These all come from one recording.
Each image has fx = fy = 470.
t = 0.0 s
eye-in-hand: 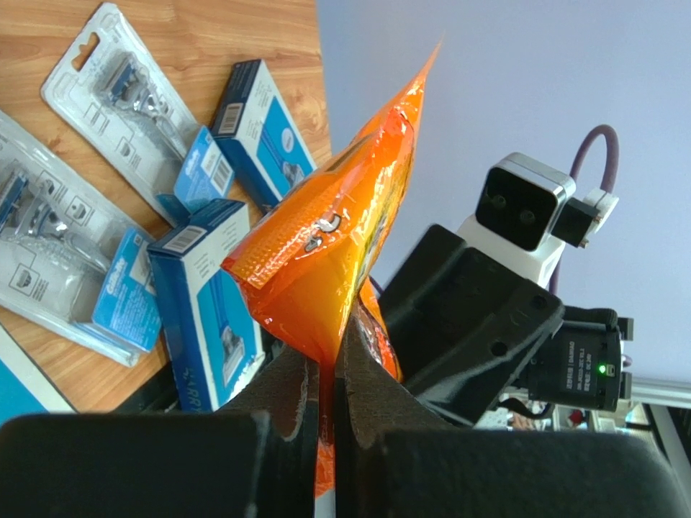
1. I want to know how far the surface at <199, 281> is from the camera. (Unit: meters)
Relative to the camera, the surface at <199, 281> sits at a depth of 0.371 m.
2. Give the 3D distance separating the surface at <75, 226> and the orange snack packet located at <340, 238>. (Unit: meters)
The orange snack packet located at <340, 238> lies at a distance from the surface at <75, 226> of about 0.288 m.
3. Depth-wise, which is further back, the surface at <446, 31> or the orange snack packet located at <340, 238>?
Of the surface at <446, 31> and the orange snack packet located at <340, 238>, the one farther from the camera is the surface at <446, 31>.
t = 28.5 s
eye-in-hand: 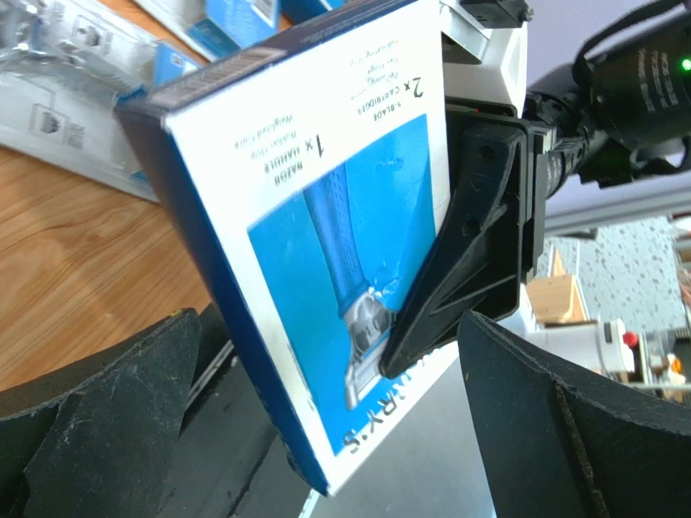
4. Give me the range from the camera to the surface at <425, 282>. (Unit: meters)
The depth at the surface at <425, 282> is 0.212 m.
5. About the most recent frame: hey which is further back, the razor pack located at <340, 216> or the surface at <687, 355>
Of the razor pack located at <340, 216> and the surface at <687, 355>, the more distant from the viewpoint is the surface at <687, 355>.
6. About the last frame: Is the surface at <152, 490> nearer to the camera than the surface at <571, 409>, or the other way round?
The surface at <571, 409> and the surface at <152, 490> differ in depth, and the closer of them is the surface at <571, 409>.
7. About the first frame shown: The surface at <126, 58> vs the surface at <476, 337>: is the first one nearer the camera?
Nope
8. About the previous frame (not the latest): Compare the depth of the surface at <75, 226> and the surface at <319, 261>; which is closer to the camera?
Between the surface at <75, 226> and the surface at <319, 261>, the one closer to the camera is the surface at <319, 261>.
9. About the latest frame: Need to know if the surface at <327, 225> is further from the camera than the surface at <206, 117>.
Yep
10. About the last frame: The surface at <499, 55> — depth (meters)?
As far as I can tell, the surface at <499, 55> is 0.192 m from the camera.
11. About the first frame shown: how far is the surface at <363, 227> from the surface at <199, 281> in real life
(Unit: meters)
The direct distance between the surface at <199, 281> and the surface at <363, 227> works out to 0.291 m.
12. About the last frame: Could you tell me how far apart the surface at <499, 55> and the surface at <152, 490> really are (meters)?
The real-world distance between the surface at <499, 55> and the surface at <152, 490> is approximately 0.195 m.
